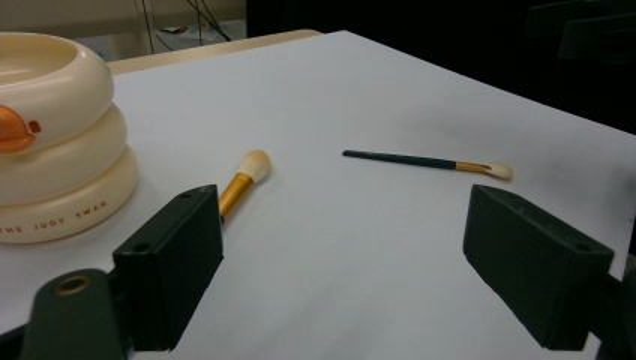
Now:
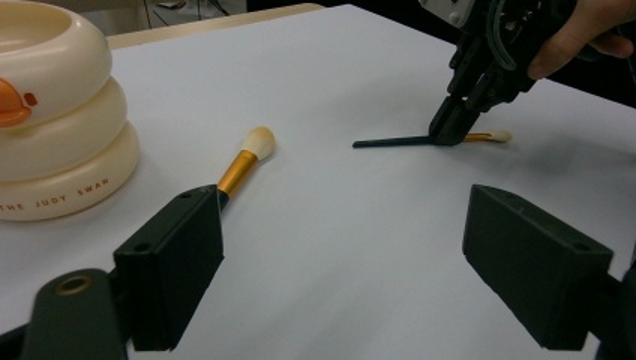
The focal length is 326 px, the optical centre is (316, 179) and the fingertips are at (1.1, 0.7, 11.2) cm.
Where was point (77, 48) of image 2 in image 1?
[81, 78]
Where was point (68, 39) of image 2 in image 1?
[73, 69]
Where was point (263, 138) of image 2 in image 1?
[259, 161]
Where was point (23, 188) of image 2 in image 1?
[22, 211]
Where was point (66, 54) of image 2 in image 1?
[71, 83]
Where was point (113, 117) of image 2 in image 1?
[113, 141]
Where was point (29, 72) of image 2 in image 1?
[34, 101]
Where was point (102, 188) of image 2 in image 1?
[100, 210]
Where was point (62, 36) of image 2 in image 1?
[67, 67]
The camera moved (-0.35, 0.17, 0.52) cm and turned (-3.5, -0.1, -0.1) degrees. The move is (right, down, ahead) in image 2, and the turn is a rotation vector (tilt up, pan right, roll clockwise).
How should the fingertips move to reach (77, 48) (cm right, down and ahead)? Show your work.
Match in image 1: (81, 78)
Lens distortion: small
Corrected for the turn = (81, 78) rotated by (3.5, 0.1, 0.1) degrees = (77, 55)
Parallax in y = 55 - 48 = 7 px, too small to triangulate
Depth by eye ≈ 16.5 cm
Right of the camera ≈ -12.3 cm
Down from the camera ≈ -6.7 cm
From the fingertips = (right, down, depth) - fingertips = (-12.3, -6.7, 16.5) - (1.1, 0.7, 11.2) = (-13.4, -7.4, 5.3) cm
Is that point where the fingertips would close? no
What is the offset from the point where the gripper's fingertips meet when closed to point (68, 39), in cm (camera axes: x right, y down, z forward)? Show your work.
Match in image 1: (73, 69)
Lens distortion: small
Corrected for the turn = (73, 69) rotated by (3.5, 0.1, 0.1) degrees = (69, 46)
Parallax in y = 46 - 39 = 7 px, too small to triangulate
Depth by eye ≈ 16.4 cm
Right of the camera = (x - centre x) × depth / focal length = (68 - 316) × 16.4 / 326 = -12.5 cm
Down from the camera = (y - centre y) × depth / focal length = (39 - 179) × 16.4 / 326 = -7.0 cm
From the fingertips = (right, down, depth) - fingertips = (-12.5, -7.0, 16.4) - (1.1, 0.7, 11.2) = (-13.6, -7.7, 5.2) cm
Is that point where the fingertips would close? no
